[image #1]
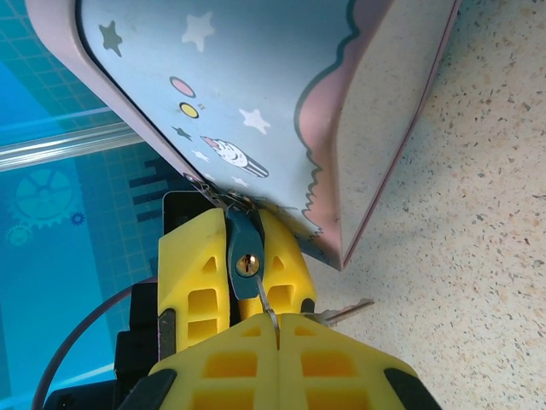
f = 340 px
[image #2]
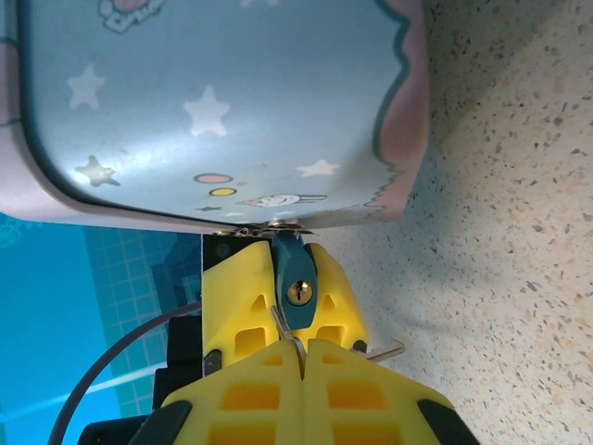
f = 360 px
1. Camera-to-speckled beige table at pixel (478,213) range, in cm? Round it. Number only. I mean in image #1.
20
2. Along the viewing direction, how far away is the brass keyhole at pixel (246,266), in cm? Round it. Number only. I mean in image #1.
11
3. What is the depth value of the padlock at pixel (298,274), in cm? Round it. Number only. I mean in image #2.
11
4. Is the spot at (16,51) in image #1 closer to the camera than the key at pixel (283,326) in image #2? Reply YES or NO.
NO
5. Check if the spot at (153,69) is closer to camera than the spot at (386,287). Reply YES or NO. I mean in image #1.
YES
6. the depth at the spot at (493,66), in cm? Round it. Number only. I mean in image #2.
14
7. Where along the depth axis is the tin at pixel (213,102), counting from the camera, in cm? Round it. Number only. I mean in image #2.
5
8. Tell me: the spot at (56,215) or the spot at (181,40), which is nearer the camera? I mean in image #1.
spot at (181,40)
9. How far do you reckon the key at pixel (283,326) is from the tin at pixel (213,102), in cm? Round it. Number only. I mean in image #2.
8
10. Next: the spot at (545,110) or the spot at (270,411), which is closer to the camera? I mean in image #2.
spot at (270,411)
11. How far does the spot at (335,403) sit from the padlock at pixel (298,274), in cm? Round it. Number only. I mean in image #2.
4
